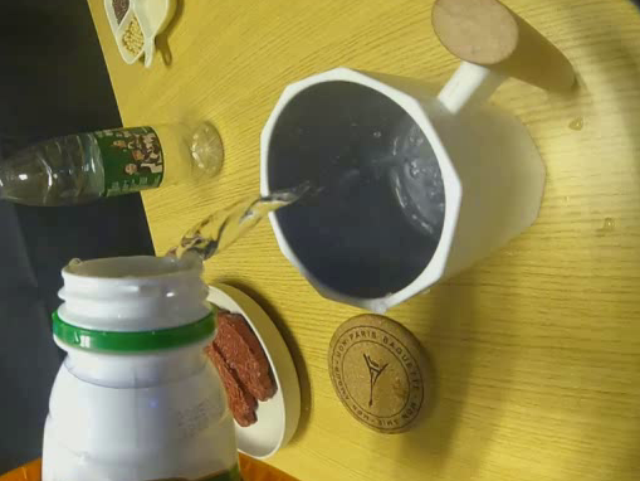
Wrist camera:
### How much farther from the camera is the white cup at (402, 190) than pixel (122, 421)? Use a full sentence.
Measured from the camera, the white cup at (402, 190) sits behind pixel (122, 421) by 114 millimetres.

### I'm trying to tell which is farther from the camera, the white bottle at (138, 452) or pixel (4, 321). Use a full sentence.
Given the white bottle at (138, 452) and pixel (4, 321), the farther one from the lens is pixel (4, 321).

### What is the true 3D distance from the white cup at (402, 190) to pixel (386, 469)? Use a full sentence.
The straight-line distance between the white cup at (402, 190) and pixel (386, 469) is 239 millimetres.

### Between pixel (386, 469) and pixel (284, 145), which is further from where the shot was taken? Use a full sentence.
Comparing how far pixel (284, 145) and pixel (386, 469) are from the camera, the farther is pixel (386, 469).

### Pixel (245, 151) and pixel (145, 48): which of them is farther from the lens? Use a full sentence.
Of pixel (245, 151) and pixel (145, 48), the more distant from the viewpoint is pixel (145, 48).

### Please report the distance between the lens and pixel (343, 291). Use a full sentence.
The z-distance from the camera to pixel (343, 291) is 127 millimetres.

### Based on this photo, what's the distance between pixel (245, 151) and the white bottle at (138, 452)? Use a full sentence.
The white bottle at (138, 452) lies at a distance from pixel (245, 151) of about 308 millimetres.

